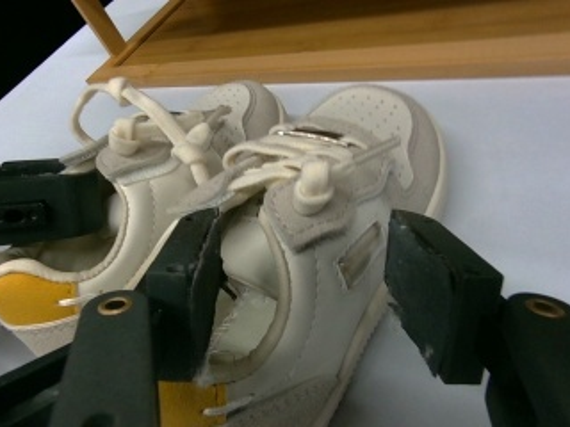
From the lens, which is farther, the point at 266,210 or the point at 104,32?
the point at 104,32

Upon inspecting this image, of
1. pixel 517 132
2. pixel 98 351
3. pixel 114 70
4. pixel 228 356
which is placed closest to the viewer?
pixel 98 351

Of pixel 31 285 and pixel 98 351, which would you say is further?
pixel 31 285

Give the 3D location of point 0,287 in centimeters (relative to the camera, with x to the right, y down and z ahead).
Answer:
(-8.1, 2.1, 10.7)

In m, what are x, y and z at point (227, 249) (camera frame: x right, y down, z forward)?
(-0.014, 0.009, 0.091)

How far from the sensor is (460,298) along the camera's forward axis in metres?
0.067

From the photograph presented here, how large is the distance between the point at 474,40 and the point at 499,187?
0.095m

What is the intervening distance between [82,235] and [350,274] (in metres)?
0.095

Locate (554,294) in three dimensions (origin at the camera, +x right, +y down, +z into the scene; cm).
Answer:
(8.7, 2.6, 12.8)

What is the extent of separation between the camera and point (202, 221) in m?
0.086

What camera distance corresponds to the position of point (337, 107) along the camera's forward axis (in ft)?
0.533

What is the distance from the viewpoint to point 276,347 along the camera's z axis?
0.281 ft

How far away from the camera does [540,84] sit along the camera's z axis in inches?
7.23

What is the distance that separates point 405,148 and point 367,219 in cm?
5.8

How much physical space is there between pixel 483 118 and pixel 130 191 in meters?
0.158

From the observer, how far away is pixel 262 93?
0.612 ft

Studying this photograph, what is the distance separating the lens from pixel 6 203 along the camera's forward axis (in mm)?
111

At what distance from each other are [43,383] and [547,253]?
151mm

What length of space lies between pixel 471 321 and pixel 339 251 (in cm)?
3.5

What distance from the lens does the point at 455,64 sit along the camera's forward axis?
0.200 metres

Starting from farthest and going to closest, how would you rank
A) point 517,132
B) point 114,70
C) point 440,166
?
point 114,70, point 517,132, point 440,166

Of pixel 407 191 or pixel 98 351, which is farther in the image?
pixel 407 191

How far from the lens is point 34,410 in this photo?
0.059m
